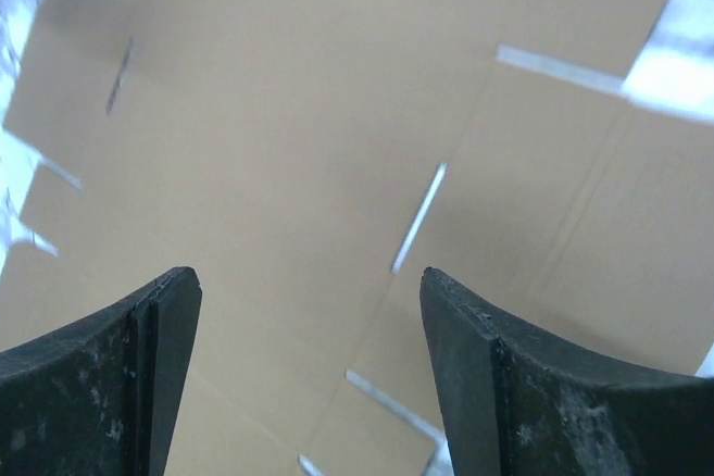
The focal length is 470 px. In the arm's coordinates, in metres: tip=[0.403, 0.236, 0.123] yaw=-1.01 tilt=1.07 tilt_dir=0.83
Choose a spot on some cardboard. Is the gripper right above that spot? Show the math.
Cardboard: at (316, 84)
Spot straight below the gripper: (409, 278)
Error right in the image: about -0.050 m
Error up in the image: about 0.114 m
Image right, in the arm's axes = (cos(yaw), sin(yaw)) = (cos(-1.01), sin(-1.01)) = (0.532, -0.847)
Image up, in the arm's axes = (-sin(yaw), cos(yaw)) = (0.847, 0.532)
Move = error right * image right + error up * image up = -0.050 * (0.532, -0.847) + 0.114 * (0.847, 0.532) = (0.070, 0.103) m
New position = tip + move = (0.403, 0.236) + (0.070, 0.103) = (0.473, 0.339) m
Distance to move = sqrt(0.070^2 + 0.103^2) = 0.125 m
Lined up (within 0.02 m)? 0.125 >= 0.02, so no
